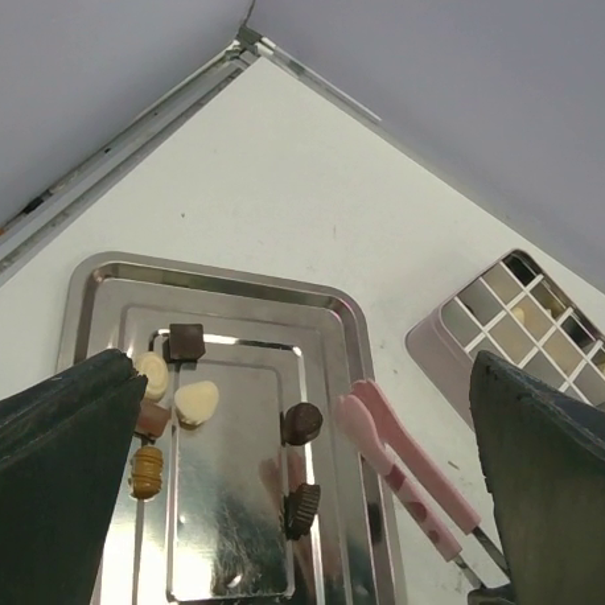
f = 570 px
* **claw tip to the chocolate at (303,420) distance:** 315 millimetres.
* **gripper tip distance to the silver tray at (198,548):** 294 millimetres.
